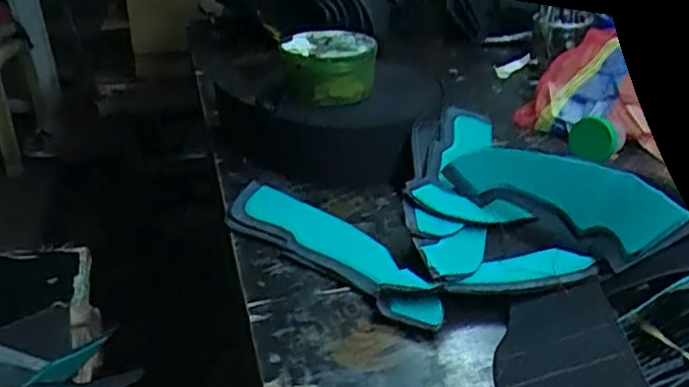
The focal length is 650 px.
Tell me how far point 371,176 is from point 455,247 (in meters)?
0.14

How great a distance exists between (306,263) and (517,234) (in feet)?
0.63

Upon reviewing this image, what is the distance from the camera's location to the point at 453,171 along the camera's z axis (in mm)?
585

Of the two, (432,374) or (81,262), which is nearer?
(432,374)

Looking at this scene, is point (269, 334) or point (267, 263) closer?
point (269, 334)

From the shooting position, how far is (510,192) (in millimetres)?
569

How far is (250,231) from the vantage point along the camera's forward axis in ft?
1.97

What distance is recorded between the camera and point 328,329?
48.0 centimetres

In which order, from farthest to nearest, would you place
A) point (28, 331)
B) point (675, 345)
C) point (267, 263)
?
point (28, 331), point (267, 263), point (675, 345)

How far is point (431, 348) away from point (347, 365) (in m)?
0.06

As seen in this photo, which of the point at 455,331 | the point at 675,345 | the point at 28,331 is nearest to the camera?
the point at 675,345

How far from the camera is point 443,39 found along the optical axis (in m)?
1.02

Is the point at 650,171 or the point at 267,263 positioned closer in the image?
the point at 267,263

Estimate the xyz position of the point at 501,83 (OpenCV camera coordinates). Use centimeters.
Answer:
(21.3, -14.9, 88.3)

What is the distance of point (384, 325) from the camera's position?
1.564 ft

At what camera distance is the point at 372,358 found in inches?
17.90

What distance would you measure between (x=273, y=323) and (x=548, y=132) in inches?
16.17

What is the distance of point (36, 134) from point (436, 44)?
6.489 ft

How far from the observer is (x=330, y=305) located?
0.50 m

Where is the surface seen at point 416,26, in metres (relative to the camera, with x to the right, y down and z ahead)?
(0.114, -0.265, 1.035)

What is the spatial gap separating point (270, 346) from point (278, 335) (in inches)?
0.44

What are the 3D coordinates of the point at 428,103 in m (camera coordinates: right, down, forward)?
(0.084, -0.090, 0.652)

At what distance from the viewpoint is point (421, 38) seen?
3.478 ft
